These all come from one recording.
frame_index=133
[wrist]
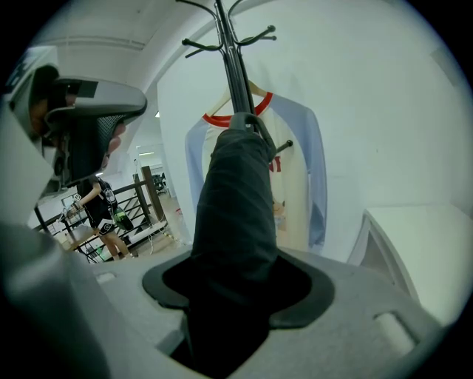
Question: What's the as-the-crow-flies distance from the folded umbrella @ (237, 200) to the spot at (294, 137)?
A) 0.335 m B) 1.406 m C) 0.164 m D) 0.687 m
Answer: A

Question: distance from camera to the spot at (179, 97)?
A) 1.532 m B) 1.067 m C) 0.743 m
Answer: C

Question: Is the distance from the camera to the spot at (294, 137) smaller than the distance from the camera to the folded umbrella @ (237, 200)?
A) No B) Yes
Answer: A

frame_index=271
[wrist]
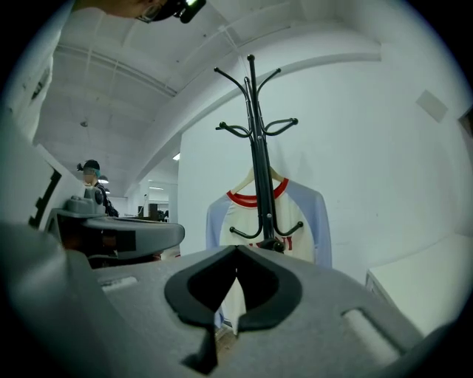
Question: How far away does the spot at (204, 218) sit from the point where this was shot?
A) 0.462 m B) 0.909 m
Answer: B

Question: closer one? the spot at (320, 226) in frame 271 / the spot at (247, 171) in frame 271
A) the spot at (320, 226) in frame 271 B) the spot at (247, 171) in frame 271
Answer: A

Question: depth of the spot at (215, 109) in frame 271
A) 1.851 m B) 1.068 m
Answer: B

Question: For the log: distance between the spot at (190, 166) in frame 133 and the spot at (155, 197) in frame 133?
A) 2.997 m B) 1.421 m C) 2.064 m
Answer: C

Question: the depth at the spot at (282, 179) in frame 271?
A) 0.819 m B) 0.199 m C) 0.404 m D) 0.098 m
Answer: C

